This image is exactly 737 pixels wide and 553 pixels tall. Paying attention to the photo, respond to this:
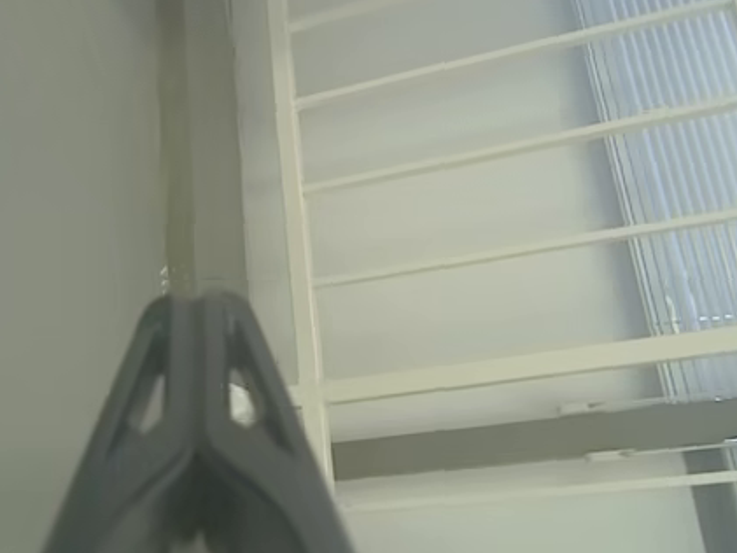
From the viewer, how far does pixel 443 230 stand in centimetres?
135.8

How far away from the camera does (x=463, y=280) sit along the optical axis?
134.4 cm

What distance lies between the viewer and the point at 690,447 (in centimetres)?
127.6

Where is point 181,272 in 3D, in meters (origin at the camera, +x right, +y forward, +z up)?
(-0.285, 1.299, 0.003)

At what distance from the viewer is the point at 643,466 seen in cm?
128.7

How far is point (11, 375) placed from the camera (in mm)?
938

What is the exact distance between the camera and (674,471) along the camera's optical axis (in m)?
1.278

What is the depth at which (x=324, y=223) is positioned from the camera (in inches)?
55.02

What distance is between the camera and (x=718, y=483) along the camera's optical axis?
4.151ft

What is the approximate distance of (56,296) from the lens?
3.446ft
